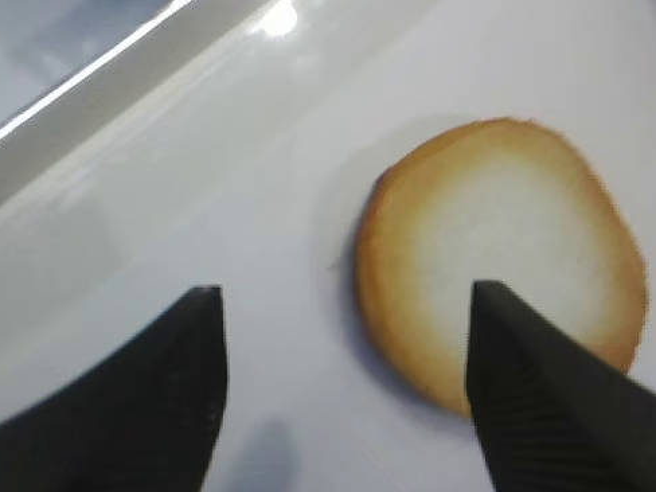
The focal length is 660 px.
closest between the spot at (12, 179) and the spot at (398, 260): spot at (12, 179)
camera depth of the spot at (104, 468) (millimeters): 66
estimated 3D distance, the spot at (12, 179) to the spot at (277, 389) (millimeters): 92
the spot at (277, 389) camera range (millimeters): 197
